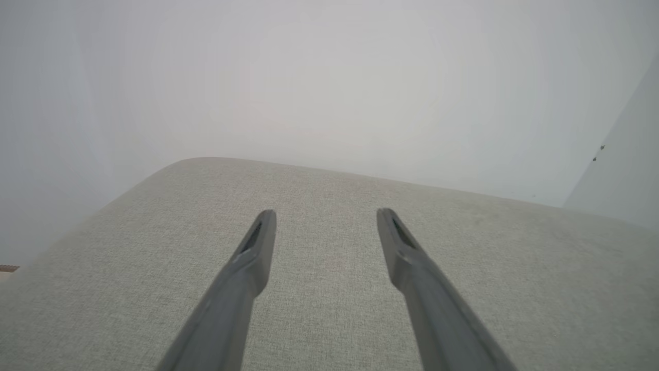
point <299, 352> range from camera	20.2cm
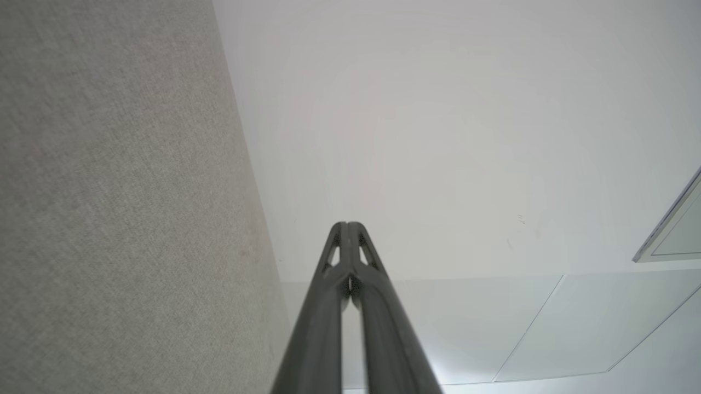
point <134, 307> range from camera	17.5cm
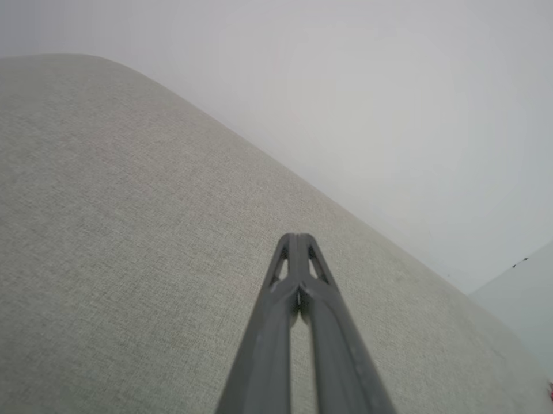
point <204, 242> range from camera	25.2cm
